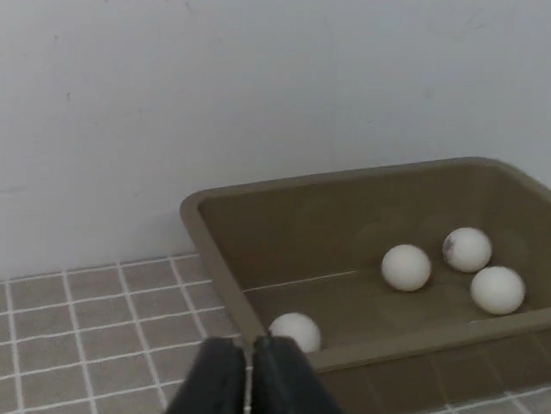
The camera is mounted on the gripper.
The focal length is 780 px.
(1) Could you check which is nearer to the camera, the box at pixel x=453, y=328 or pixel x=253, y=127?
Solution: The box at pixel x=453, y=328.
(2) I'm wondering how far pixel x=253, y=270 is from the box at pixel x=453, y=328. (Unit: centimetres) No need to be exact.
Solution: 21 centimeters.
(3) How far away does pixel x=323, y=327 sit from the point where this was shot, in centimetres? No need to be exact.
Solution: 62 centimeters.
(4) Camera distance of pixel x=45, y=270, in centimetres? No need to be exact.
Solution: 67 centimeters.
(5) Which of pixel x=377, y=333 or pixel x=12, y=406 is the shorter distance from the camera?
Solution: Pixel x=12, y=406.
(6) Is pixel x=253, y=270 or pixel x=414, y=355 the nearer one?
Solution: Pixel x=414, y=355.
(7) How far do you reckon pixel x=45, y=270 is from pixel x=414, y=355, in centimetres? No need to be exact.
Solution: 34 centimeters.
